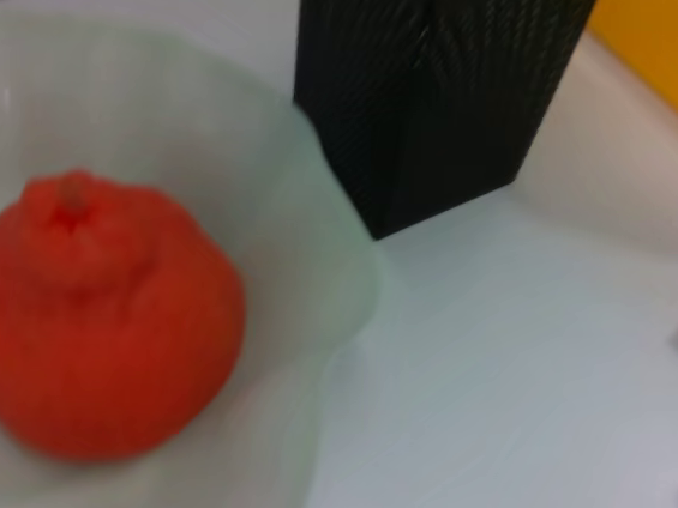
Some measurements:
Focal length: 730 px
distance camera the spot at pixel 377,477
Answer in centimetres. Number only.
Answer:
23.9
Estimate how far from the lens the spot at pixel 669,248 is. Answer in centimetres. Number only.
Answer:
30.7
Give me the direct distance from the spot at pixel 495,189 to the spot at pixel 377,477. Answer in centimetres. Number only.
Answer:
13.7
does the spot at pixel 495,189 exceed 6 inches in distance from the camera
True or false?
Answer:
True.
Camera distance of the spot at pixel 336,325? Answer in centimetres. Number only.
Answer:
24.0
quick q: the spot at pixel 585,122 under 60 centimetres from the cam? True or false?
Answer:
True.
